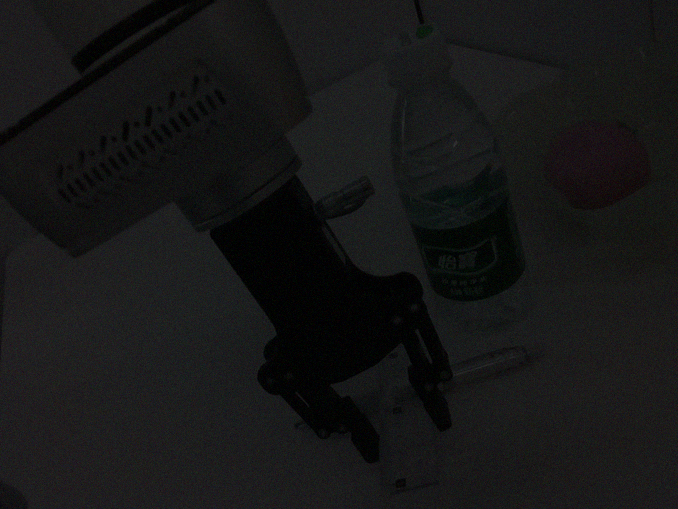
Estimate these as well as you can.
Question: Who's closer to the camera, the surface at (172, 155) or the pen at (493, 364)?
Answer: The surface at (172, 155)

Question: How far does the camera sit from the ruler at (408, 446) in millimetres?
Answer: 344mm

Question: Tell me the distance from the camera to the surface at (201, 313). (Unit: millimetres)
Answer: 518mm

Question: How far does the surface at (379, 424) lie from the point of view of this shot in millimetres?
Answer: 364mm

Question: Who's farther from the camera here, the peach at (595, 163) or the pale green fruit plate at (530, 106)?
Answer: The pale green fruit plate

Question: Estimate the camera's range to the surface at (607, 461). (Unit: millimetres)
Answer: 300mm

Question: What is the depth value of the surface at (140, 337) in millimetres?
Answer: 519mm

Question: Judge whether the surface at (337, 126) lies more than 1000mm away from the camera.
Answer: No

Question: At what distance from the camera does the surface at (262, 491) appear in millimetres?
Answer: 354mm

